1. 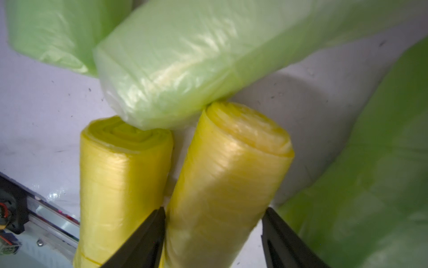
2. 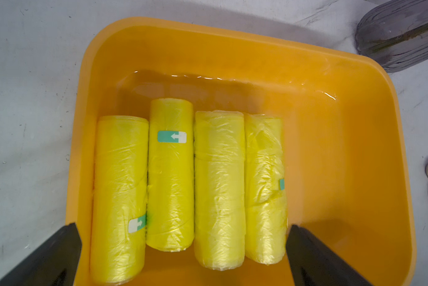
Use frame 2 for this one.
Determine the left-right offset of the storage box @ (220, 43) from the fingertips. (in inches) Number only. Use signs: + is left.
-1.0
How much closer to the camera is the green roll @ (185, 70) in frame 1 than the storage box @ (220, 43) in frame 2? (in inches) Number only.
6.0
